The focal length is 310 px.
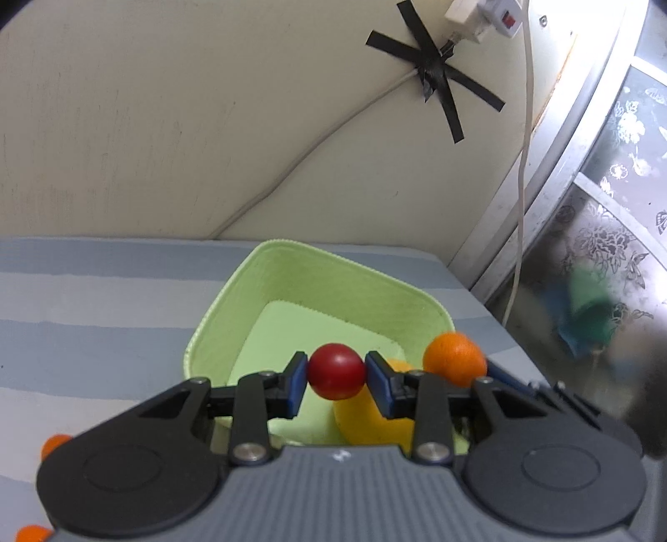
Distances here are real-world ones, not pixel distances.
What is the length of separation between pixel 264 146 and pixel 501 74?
331mm

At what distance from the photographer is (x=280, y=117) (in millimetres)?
264

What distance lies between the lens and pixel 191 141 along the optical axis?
0.794 ft

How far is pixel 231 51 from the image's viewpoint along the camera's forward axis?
7.78 inches

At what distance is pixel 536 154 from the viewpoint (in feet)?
1.32

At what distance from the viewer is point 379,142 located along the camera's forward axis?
0.33 metres

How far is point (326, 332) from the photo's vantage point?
0.879 ft

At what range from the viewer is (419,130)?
0.34 m

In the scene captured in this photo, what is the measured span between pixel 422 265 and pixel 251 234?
0.811 feet

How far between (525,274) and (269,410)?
0.54 metres

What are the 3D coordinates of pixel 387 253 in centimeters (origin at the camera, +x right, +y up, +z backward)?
(6.4, 4.8, -43.0)

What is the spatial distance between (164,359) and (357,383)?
13.7cm

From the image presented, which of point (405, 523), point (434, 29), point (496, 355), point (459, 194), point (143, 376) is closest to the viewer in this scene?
point (405, 523)

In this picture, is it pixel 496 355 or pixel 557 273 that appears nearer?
pixel 496 355

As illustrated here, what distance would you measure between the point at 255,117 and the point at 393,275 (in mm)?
247

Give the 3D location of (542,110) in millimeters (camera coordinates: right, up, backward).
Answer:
(333, 295, -374)

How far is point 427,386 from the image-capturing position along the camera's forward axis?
9.5cm

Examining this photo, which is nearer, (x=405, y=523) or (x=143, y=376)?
(x=405, y=523)

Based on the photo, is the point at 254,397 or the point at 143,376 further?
the point at 143,376

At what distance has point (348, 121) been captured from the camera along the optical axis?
0.967 feet

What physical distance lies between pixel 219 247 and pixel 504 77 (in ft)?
1.42

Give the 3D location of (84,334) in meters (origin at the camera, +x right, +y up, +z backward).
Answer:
(-0.185, -0.034, -0.166)

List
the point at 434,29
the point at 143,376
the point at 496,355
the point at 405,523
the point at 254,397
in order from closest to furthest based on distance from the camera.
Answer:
the point at 405,523, the point at 254,397, the point at 143,376, the point at 434,29, the point at 496,355
